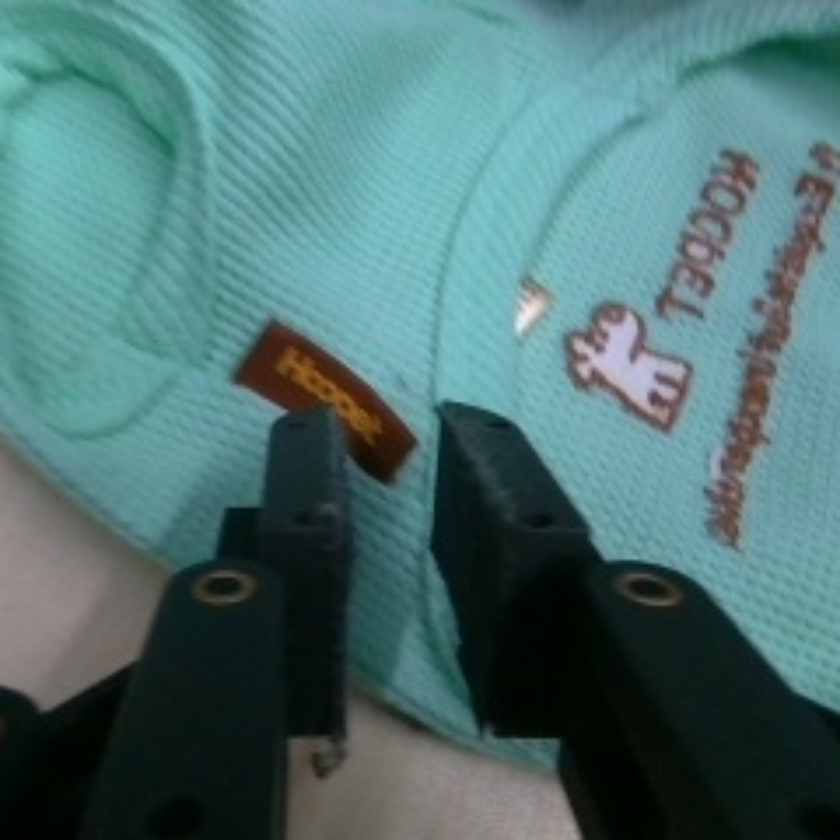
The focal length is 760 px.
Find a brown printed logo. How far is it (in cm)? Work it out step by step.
Location: (631, 358)
Edge pixels: (588, 329), (675, 416)
Apparent span = √((675 − 588)² + (416 − 329)²) = 123 px
Real span ≈ 2.2 cm
Distance from the camera = focal length × real span ÷ apparent span = 760 × 2.2 ÷ 123 = 13.6 cm
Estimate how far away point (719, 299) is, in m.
0.148
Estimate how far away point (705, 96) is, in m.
0.165
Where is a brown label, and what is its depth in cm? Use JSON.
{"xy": [323, 397], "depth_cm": 10.5}
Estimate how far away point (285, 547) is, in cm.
7.5
